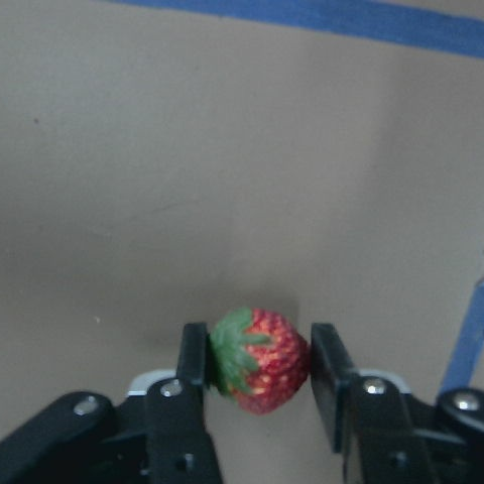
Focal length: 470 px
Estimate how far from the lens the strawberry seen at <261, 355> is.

Estimated at 13.3 cm.

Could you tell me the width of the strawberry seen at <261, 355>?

My estimate is 3.0 cm.

